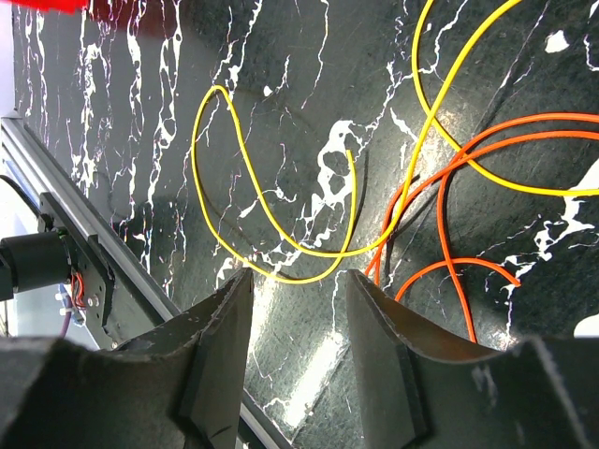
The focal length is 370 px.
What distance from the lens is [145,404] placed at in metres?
0.054

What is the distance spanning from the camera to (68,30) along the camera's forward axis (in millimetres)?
365

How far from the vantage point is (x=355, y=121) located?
0.571 feet

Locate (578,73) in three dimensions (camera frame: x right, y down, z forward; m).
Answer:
(0.090, -0.051, 0.119)

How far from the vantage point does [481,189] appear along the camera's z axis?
5.63 inches

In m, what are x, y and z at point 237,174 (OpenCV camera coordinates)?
(-0.042, -0.035, 0.234)

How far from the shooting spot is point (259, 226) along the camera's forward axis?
228 millimetres

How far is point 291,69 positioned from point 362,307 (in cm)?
14.0

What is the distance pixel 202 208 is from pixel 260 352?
10.8 cm

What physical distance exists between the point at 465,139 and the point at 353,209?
59 mm

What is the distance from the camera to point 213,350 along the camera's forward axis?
8.3cm

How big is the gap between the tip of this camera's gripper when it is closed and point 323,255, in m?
0.048

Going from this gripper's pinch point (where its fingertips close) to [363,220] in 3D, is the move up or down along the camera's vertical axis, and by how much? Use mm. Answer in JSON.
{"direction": "up", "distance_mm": 23}

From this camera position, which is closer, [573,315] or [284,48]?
[573,315]

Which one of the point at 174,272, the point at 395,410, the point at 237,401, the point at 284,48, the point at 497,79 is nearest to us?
the point at 395,410

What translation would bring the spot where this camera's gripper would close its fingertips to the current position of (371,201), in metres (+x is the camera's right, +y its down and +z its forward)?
(0.034, -0.032, 0.026)

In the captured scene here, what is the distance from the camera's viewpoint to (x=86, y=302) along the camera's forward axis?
42.4 cm

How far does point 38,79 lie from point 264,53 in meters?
0.392

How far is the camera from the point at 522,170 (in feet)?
0.436

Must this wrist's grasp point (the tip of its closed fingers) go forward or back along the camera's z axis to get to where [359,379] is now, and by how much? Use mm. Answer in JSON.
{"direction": "back", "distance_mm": 33}

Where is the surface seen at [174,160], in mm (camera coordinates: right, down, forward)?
(-98, -52, 278)

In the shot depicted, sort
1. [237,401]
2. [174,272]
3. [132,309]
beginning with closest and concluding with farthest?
[237,401] → [174,272] → [132,309]

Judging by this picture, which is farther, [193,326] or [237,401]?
[237,401]

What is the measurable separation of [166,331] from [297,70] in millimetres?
154

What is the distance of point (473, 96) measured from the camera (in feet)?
0.459

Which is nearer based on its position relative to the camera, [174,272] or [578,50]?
[578,50]

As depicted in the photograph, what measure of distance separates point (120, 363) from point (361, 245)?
0.489ft
